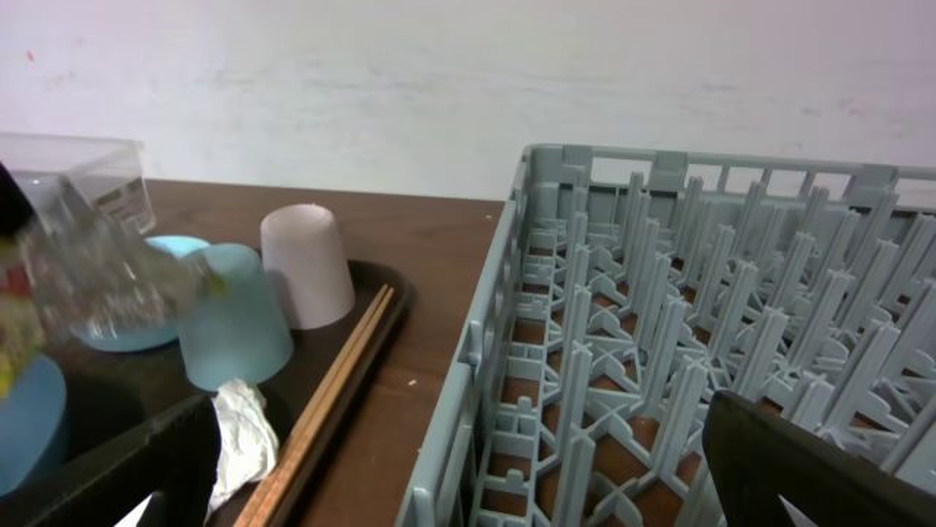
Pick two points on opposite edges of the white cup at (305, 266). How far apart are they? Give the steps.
Physical span: about 9.9 cm
Edge pixels: (290, 207), (322, 326)
Span in pixels = sqrt((322 - 290)^2 + (326 - 207)^2) = 123 px
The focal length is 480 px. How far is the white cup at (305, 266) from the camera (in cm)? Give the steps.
Distance from the camera = focal length * physical span / span in pixels = 480 * 9.9 / 123 = 38.6 cm
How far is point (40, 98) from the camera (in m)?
0.669
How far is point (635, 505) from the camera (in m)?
0.247
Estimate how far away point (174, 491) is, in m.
0.079
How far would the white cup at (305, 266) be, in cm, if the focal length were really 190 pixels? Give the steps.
Distance from the camera = focal length * physical span / span in pixels = 190 * 9.9 / 123 = 15.3 cm
